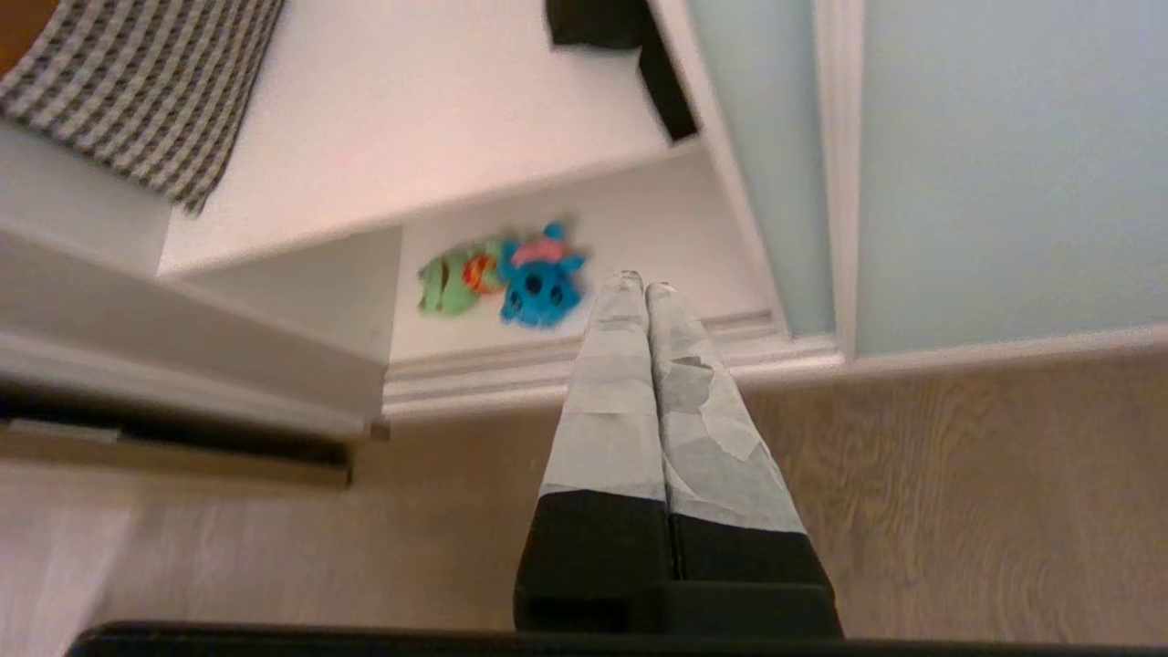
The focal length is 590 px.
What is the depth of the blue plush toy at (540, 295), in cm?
107.4
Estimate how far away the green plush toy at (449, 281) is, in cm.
112.5
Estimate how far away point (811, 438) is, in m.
0.92
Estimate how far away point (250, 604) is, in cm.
123.6
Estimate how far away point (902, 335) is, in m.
0.75
